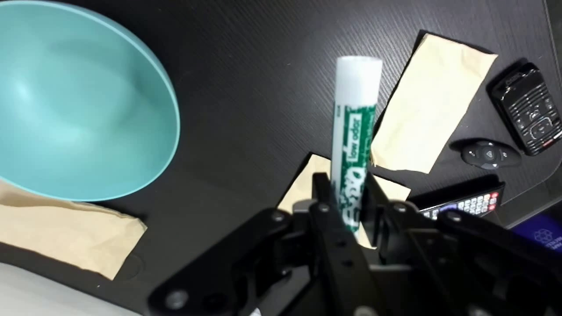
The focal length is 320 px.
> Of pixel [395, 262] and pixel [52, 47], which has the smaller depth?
It's pixel [395, 262].
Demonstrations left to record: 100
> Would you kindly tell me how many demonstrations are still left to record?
There are 100 demonstrations left to record.
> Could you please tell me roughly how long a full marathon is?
About 42.2 kilometres
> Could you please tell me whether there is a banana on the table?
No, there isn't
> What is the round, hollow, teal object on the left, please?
A bowl
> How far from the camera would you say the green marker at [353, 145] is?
Its depth is about 14.1 centimeters.
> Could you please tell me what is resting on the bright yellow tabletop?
The tabletop is actually dark, almost black, and it holds several items, including tan paper-like pieces and a remote control.
